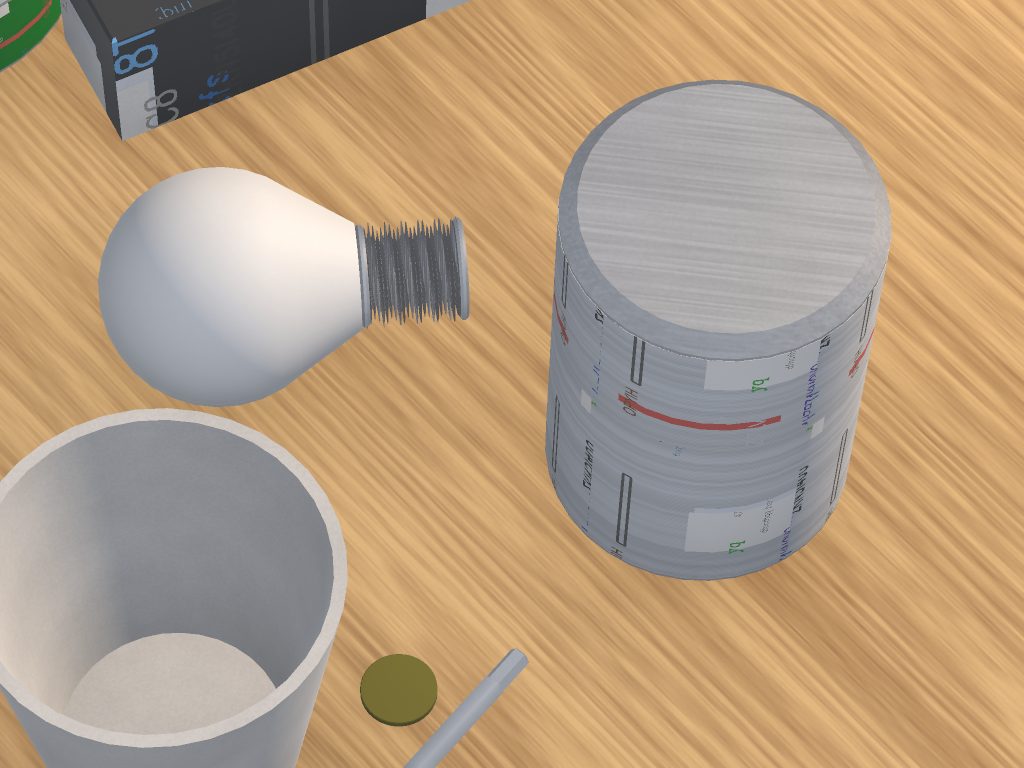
1. distance camera the spot at pixel (905,207)
I need it in centimetres.
101.5
2. distance camera the coin @ (398,690)
I need it in centimetres.
94.0
3. distance camera the cup @ (166,594)
I need it in centimetres.
93.2
4. distance camera the spot at pixel (481,674)
I need it in centimetres.
94.4
5. distance camera the bulb @ (258,283)
I need it in centimetres.
93.8
6. distance camera the spot at pixel (285,702)
I need it in centimetres.
85.2
7. what is distance of the spot at pixel (657,583) to the camera
I need it in centimetres.
95.8
